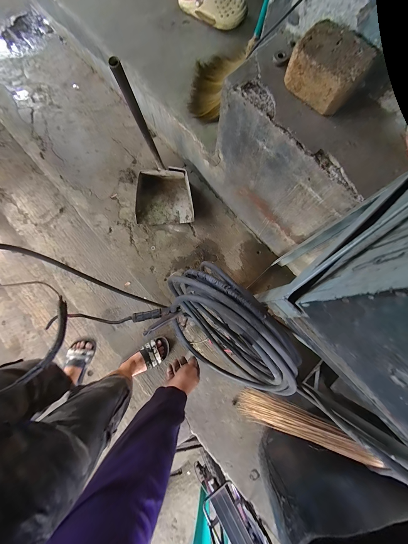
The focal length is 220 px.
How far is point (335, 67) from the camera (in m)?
0.425
